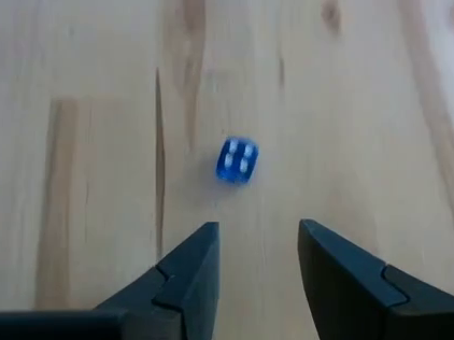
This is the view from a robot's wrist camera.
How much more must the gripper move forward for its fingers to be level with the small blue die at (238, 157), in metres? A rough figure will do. roughly 0.03 m
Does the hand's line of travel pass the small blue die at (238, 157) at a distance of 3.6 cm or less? yes
